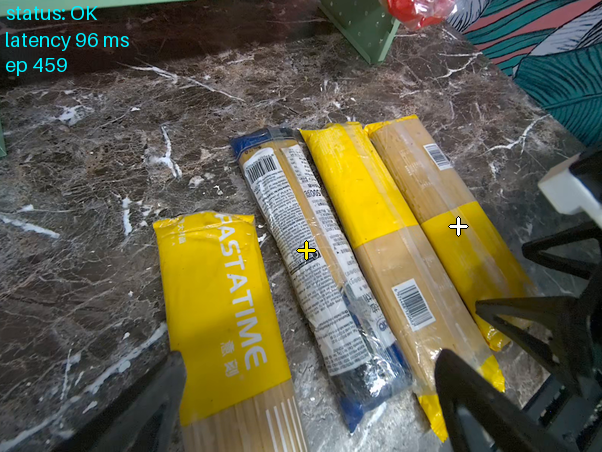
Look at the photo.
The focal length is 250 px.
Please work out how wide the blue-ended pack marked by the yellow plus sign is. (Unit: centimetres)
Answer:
6.1 centimeters, roughly.
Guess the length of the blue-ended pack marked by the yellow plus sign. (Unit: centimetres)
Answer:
around 26.5 centimeters
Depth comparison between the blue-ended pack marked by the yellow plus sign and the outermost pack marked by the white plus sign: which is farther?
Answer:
The outermost pack is the more distant one.
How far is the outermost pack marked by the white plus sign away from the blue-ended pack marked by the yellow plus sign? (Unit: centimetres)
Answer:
Best guess: 17.7 centimeters.
